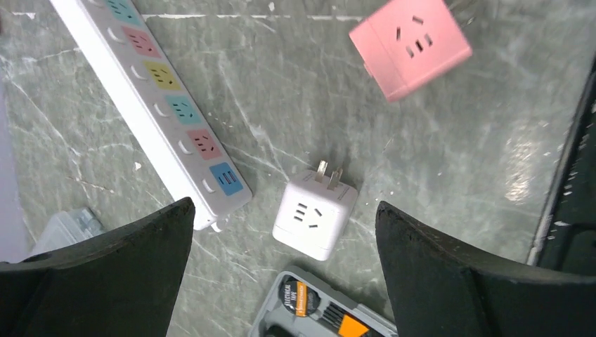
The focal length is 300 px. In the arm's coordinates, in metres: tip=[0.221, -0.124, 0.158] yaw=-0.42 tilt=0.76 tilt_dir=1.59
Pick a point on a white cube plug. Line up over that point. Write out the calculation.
White cube plug: pixel (319, 199)
Going straight down, the gripper lands at: (351, 158)
Gap right in the picture ≈ -0.013 m
Gap up in the picture ≈ -0.027 m
Picture right, in the arm's axes = (cos(yaw), sin(yaw)) = (cos(-0.42), sin(-0.42)) = (0.913, -0.408)
Picture up, in the arm's axes = (-sin(yaw), cos(yaw)) = (0.408, 0.913)
Move = gap right × picture right + gap up × picture up = -0.013 × (0.913, -0.408) + (-0.027) × (0.408, 0.913) = (-0.023, -0.019) m
Target = tip + move = (0.221, -0.124) + (-0.023, -0.019) = (0.198, -0.143) m
Distance to move = √((-0.023)² + (-0.019)²) = 0.030 m
Lined up already (within 0.02 m)? 0.030 ≥ 0.02, so no
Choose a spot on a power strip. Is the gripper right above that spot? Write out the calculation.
Power strip: pixel (189, 158)
Going straight down, the gripper lands at: (351, 158)
Gap right in the picture ≈ -0.136 m
Gap up in the picture ≈ 0.000 m
Picture right, in the arm's axes = (cos(yaw), sin(yaw)) = (cos(-0.42), sin(-0.42)) = (0.913, -0.408)
Picture up, in the arm's axes = (-sin(yaw), cos(yaw)) = (0.408, 0.913)
Move = gap right × picture right + gap up × picture up = -0.136 × (0.913, -0.408) + 0.000 × (0.408, 0.913) = (-0.124, 0.055) m
Target = tip + move = (0.221, -0.124) + (-0.124, 0.055) = (0.097, -0.069) m
Distance to move = √((-0.124)² + 0.055²) = 0.136 m
Lined up (within 0.02 m)? 0.136 ≥ 0.02, so no
